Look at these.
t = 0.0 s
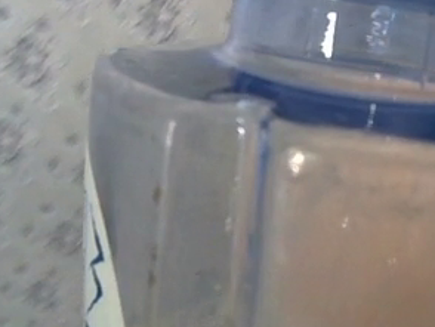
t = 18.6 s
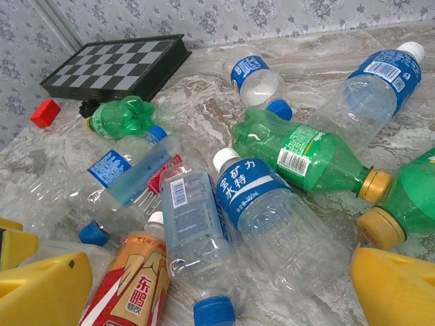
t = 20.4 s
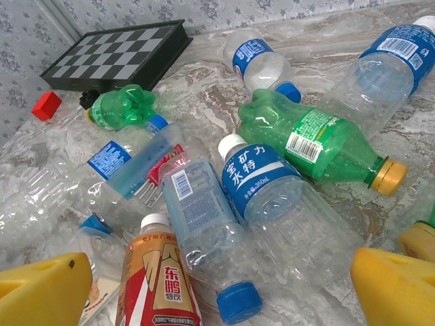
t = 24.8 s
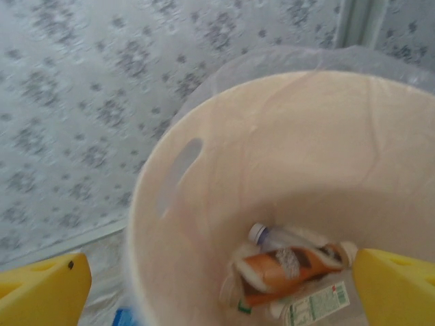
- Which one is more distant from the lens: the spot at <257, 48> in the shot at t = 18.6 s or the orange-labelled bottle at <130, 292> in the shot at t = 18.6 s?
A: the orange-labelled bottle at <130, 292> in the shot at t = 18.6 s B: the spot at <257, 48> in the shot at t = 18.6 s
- B: the spot at <257, 48> in the shot at t = 18.6 s
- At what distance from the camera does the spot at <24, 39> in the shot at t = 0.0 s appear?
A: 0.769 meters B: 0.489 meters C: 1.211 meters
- B: 0.489 meters
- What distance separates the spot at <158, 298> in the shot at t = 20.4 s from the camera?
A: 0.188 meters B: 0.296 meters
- A: 0.188 meters
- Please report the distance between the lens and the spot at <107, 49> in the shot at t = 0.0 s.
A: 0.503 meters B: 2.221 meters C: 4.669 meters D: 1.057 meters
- A: 0.503 meters
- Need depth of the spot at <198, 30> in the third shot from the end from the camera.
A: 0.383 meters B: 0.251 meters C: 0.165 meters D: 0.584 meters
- D: 0.584 meters
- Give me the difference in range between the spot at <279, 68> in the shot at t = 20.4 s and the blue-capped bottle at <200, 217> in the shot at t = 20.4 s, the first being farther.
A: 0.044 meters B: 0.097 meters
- B: 0.097 meters
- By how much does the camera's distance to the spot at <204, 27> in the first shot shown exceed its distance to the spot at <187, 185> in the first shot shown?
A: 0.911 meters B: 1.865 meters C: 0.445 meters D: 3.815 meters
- C: 0.445 meters
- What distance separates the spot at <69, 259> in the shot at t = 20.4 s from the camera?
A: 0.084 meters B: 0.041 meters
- A: 0.084 meters
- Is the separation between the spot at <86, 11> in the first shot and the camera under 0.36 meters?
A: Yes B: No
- B: No
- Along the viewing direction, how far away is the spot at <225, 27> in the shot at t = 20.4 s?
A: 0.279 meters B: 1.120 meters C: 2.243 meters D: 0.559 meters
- D: 0.559 meters
